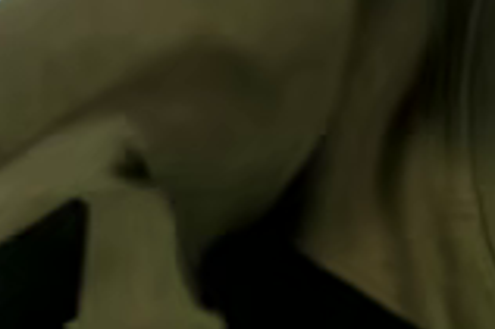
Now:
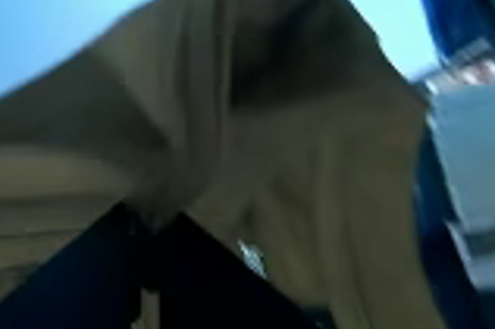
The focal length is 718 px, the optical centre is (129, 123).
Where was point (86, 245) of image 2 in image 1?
on the gripper
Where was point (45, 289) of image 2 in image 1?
on the gripper
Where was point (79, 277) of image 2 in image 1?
on the gripper
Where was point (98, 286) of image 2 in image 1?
on the gripper
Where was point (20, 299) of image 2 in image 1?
on the gripper
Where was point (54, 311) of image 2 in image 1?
on the gripper
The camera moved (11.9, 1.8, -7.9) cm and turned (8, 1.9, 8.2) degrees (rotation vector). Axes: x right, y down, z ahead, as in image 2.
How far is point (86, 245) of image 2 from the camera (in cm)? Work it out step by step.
Match in image 1: it moves with the camera, so can't triangulate
Estimated depth ~ 16.3 cm
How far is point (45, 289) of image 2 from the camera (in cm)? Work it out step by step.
Match in image 1: it moves with the camera, so can't triangulate
Estimated depth ~ 14.1 cm
